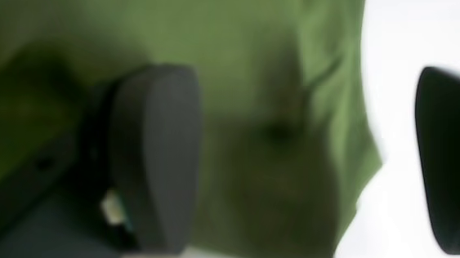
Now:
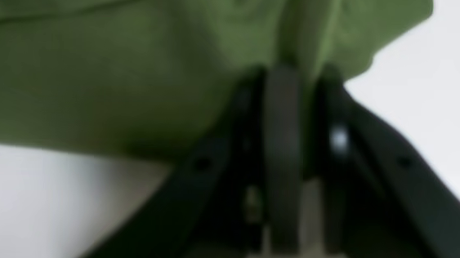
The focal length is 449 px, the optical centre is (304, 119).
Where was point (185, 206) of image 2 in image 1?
on the gripper
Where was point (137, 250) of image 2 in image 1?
on the gripper
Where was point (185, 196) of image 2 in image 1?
on the gripper
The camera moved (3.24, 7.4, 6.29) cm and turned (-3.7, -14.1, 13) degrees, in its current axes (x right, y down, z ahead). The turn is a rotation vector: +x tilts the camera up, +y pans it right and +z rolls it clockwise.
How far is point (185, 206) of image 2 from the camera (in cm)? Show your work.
Same point in image 1: it moves with the camera, so can't triangulate
Depth ≈ 7.3 cm
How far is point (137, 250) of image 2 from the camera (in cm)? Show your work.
Same point in image 1: it moves with the camera, so can't triangulate
Depth ≈ 6.4 cm
